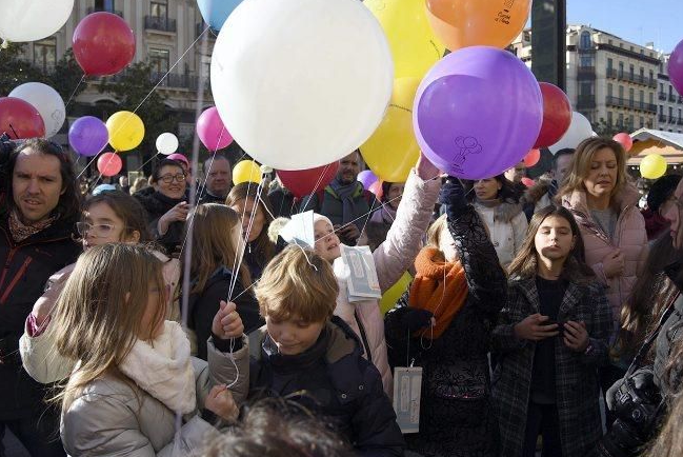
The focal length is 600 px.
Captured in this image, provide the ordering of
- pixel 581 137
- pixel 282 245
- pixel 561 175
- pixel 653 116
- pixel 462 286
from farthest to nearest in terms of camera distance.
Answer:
pixel 653 116 → pixel 581 137 → pixel 561 175 → pixel 282 245 → pixel 462 286

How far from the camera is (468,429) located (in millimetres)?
2455

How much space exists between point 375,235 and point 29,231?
2.37 meters

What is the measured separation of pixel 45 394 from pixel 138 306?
0.88m

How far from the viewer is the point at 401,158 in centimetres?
306

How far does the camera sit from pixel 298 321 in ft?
6.40

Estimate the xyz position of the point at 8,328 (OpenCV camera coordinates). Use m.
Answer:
(-1.27, 0.38, 2.32)

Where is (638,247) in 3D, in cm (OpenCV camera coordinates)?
(158, 10, 320)

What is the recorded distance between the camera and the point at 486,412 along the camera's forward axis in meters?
2.51

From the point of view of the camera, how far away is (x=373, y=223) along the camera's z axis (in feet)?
14.7

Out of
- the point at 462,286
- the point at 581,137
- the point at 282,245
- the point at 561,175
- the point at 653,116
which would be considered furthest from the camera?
the point at 653,116

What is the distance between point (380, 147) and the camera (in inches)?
121

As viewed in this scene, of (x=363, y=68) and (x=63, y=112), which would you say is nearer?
(x=363, y=68)

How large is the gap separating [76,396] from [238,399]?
0.49m

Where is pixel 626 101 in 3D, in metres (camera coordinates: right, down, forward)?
(27.05, -12.03, 56.72)

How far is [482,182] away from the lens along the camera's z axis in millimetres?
4249

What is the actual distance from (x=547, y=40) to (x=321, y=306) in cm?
858

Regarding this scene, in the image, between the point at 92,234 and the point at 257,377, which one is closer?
the point at 257,377

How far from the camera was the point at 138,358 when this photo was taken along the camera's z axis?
172 centimetres

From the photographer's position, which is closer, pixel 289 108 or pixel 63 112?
pixel 289 108

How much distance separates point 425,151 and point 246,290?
3.10 feet

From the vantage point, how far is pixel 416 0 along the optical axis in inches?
124

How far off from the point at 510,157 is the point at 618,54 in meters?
61.2
